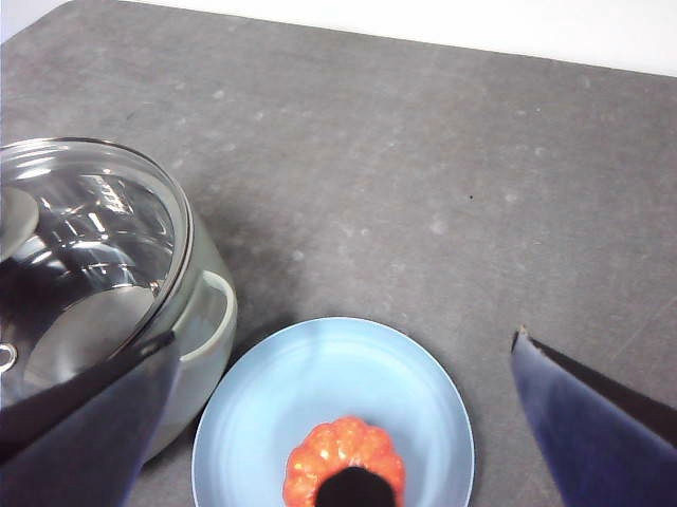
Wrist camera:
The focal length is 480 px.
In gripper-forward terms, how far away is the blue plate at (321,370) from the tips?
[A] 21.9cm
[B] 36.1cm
A
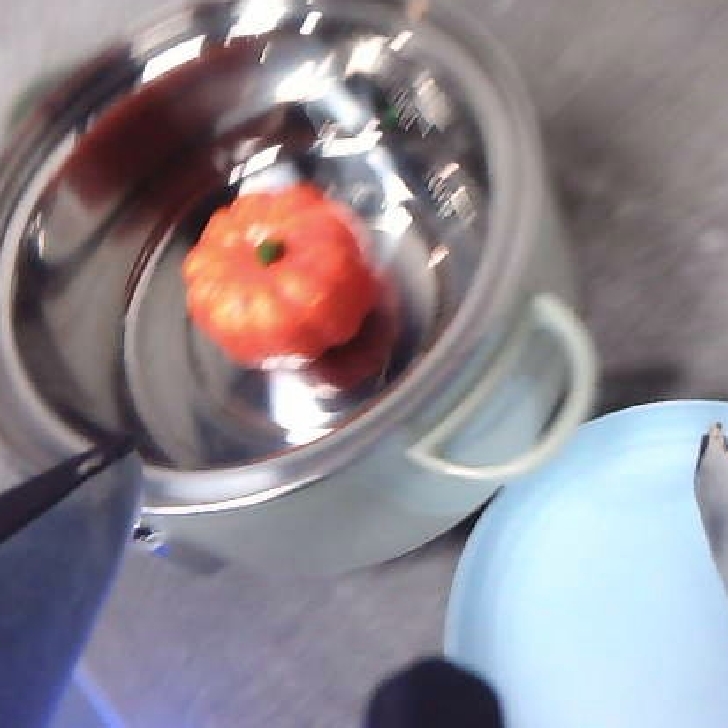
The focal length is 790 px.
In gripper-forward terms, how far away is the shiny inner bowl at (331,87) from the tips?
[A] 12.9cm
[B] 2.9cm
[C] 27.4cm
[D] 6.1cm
C
